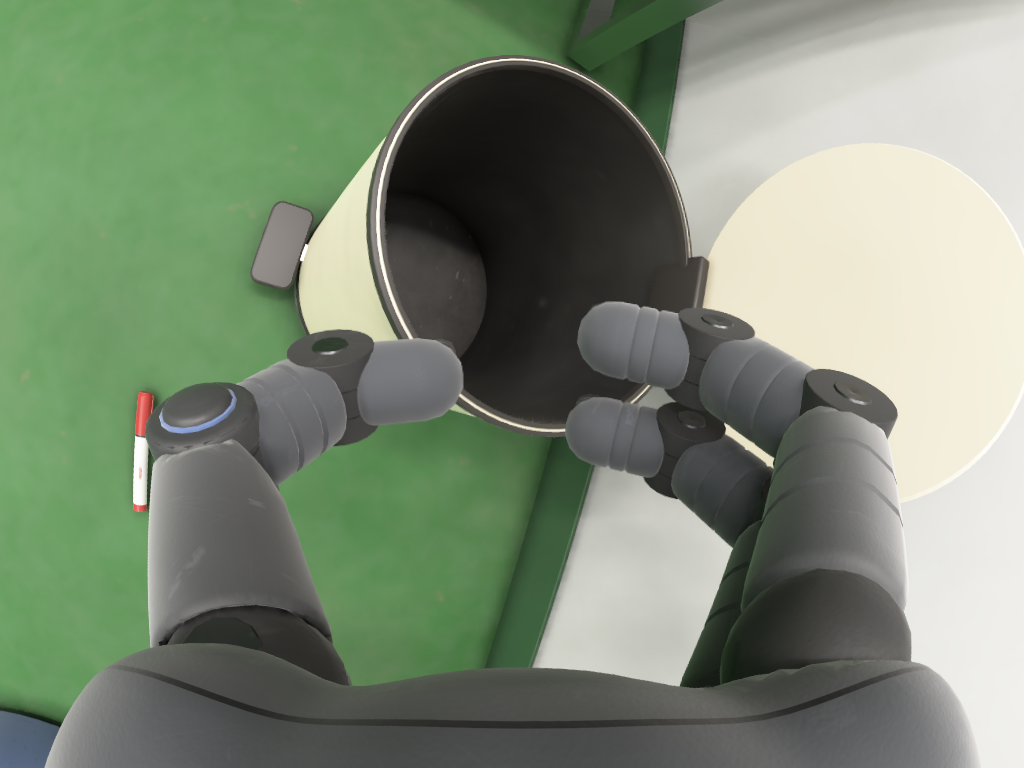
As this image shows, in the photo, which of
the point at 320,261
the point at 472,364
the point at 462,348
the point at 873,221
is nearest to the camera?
the point at 873,221

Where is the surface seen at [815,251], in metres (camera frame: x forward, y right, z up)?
(0.269, 0.203, 0.089)

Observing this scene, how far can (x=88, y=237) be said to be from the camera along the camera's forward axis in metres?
0.370

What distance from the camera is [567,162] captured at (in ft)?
1.275

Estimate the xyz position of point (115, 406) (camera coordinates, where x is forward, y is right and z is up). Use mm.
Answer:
(406, -440, -25)

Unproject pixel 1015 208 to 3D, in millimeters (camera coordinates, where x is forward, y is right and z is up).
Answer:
(243, 463, 161)

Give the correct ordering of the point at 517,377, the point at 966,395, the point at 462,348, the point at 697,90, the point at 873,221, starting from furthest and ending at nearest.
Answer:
the point at 697,90 → the point at 462,348 → the point at 517,377 → the point at 873,221 → the point at 966,395

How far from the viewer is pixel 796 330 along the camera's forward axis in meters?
0.273

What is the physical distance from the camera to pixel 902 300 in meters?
0.216

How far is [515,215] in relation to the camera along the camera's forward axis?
502 mm

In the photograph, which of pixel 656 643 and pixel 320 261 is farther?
pixel 656 643

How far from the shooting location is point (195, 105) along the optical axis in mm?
415

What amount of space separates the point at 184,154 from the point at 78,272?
0.182 metres

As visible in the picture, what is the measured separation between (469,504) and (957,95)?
31.98 inches

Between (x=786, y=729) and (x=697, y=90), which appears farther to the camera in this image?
(x=697, y=90)

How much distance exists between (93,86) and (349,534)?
661 millimetres

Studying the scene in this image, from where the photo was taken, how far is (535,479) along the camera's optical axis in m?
0.713

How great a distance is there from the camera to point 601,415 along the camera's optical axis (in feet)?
0.441

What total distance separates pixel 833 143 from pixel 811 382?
548 mm

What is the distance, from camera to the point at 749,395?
0.322ft

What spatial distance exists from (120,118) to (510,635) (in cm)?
88.2

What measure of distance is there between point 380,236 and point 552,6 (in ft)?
2.462

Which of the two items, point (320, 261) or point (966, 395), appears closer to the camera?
point (966, 395)
